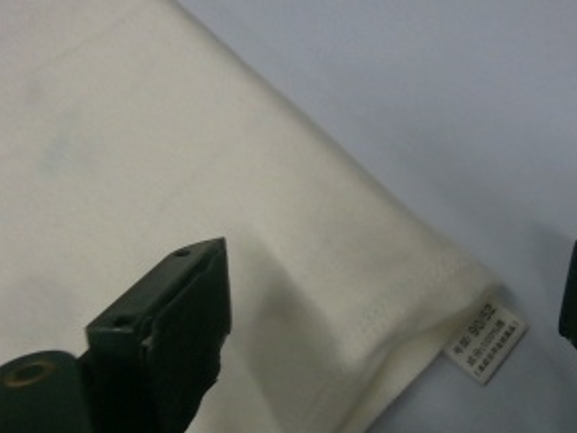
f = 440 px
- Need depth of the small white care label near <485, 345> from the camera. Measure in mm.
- Roughly 109 millimeters
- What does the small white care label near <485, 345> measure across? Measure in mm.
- Roughly 11 millimeters
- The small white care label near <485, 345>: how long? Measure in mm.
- Roughly 19 millimeters
